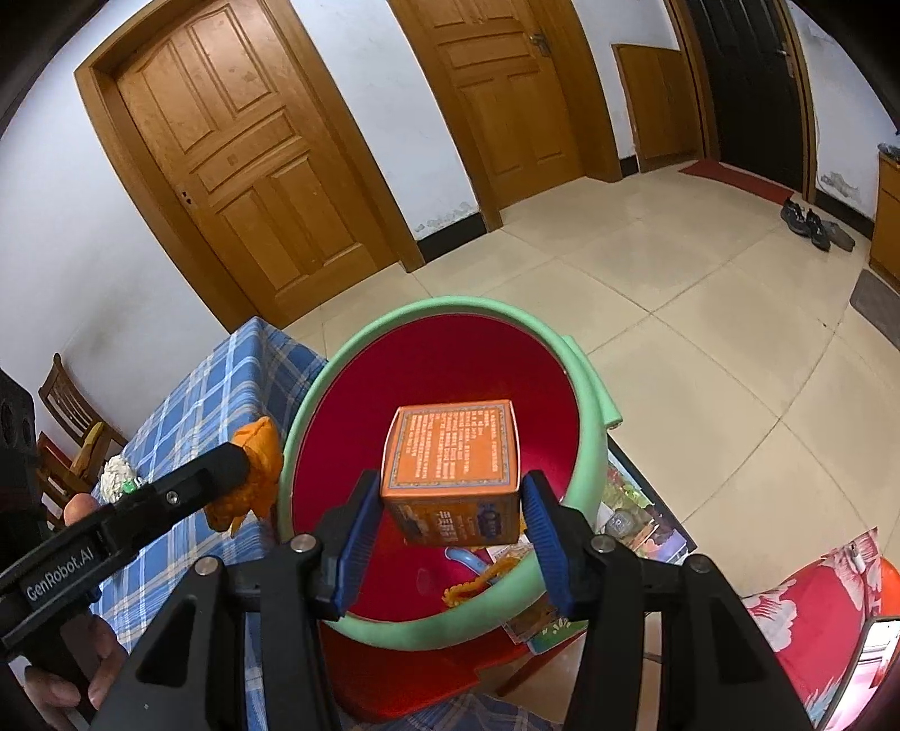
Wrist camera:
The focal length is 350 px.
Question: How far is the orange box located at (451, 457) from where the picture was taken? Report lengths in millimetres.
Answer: Depth: 117 millimetres.

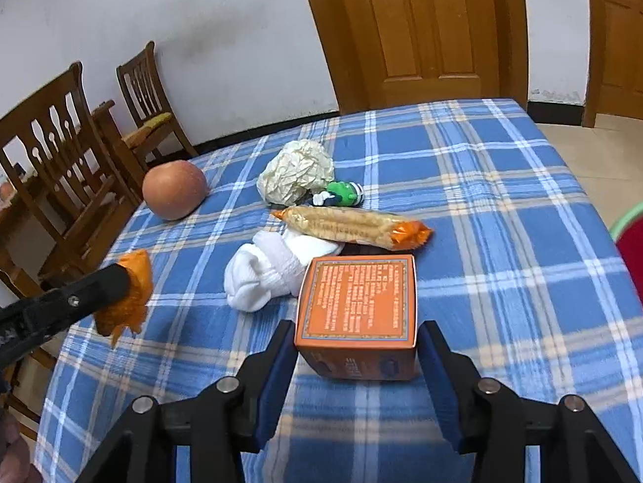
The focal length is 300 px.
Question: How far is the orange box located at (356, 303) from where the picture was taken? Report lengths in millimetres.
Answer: Depth: 118 millimetres.

